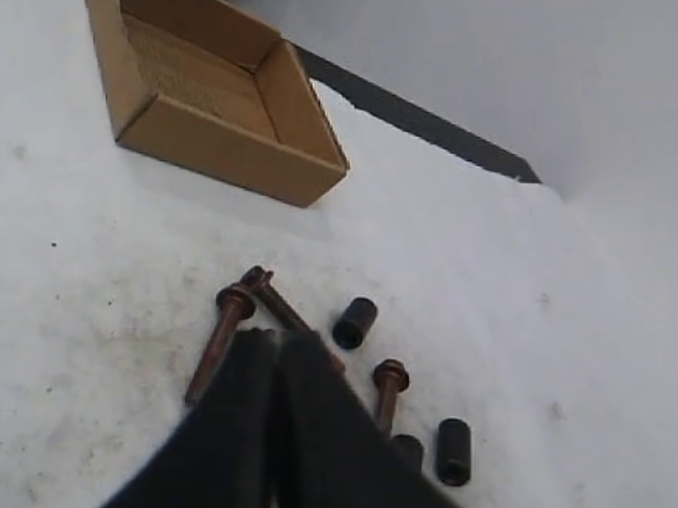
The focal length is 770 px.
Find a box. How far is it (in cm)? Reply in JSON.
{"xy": [227, 139], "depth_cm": 44.2}
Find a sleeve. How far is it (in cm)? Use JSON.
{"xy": [355, 320], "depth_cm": 43.3}
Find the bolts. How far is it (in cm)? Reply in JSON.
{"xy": [215, 337], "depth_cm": 36.3}
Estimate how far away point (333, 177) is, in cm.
49.8
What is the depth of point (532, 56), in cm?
94.3
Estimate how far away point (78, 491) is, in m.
0.267
